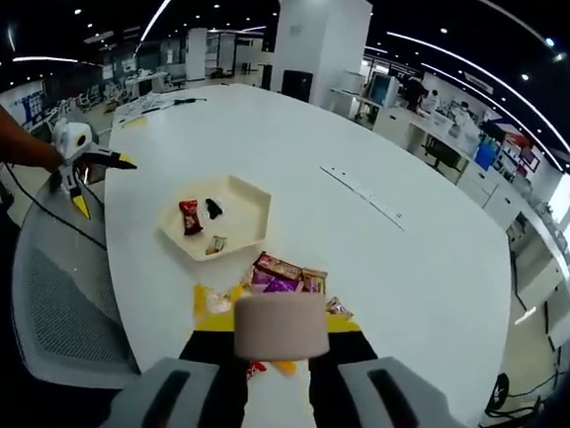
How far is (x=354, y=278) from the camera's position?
333 mm

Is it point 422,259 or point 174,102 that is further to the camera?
point 174,102

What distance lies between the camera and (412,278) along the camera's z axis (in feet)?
1.123

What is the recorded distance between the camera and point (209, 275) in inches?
11.85

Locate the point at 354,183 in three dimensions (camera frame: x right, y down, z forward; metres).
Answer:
(0.194, -0.087, 0.560)

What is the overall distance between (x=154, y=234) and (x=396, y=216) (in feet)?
1.798

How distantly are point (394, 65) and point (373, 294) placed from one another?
22.538 ft

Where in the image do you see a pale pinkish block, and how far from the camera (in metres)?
(282, 325), 0.056 metres

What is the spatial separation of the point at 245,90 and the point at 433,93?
20.447ft

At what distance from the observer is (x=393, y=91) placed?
186.4cm

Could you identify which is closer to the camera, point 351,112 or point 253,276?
point 253,276

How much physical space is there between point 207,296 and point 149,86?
6.148 m

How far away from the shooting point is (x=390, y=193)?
0.557 meters

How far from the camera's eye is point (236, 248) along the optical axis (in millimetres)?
310

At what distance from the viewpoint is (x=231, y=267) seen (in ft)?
1.044

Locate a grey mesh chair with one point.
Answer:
(65, 308)

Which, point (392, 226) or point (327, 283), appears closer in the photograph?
point (327, 283)

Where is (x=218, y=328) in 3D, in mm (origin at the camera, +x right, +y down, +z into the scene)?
(-29, 51, 80)

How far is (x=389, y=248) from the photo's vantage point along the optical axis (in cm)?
39.4
